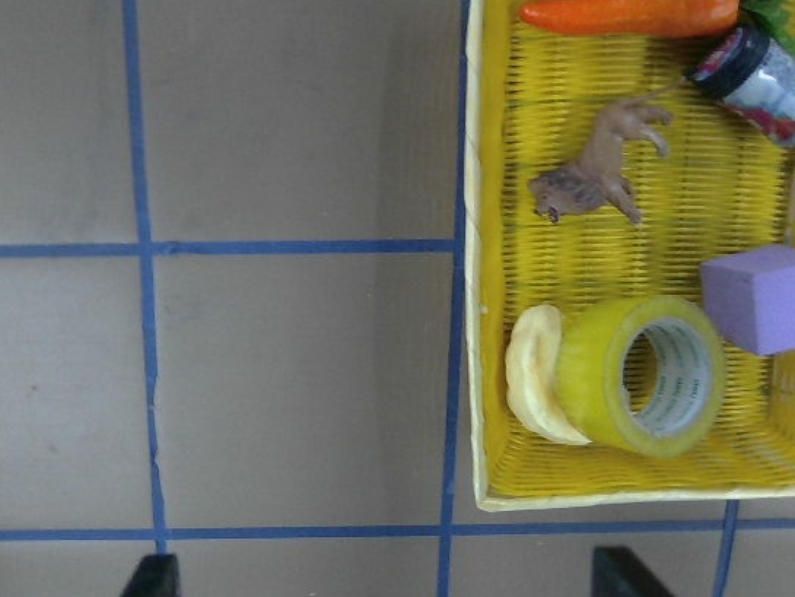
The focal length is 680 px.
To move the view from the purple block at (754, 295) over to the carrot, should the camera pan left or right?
left
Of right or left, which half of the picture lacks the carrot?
left
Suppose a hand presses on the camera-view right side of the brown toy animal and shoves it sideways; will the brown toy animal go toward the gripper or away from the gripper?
toward the gripper
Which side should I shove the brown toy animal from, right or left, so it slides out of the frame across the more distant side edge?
right
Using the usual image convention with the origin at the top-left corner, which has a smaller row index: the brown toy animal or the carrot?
the carrot
